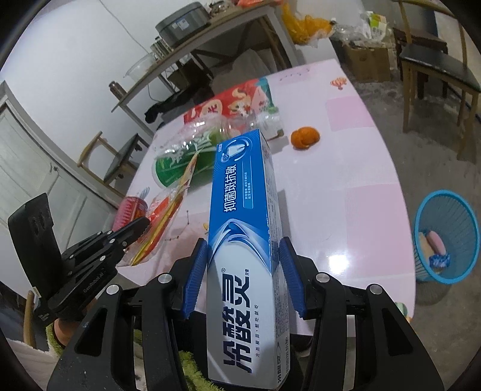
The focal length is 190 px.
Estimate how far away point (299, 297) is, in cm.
7.1
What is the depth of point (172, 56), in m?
0.639
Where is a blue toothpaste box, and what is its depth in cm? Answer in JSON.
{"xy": [243, 217], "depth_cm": 12.1}
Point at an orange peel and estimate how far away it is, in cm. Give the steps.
Location: (304, 137)
Edges: (299, 127), (310, 147)
Span in the image = √((310 - 299)² + (147 - 127)²) = 23 px
Actual span ≈ 3.0 cm
Distance from the camera = focal length · actual span / span in the image = 190 · 3.0 / 23 = 24.8 cm
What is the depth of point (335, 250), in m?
0.150
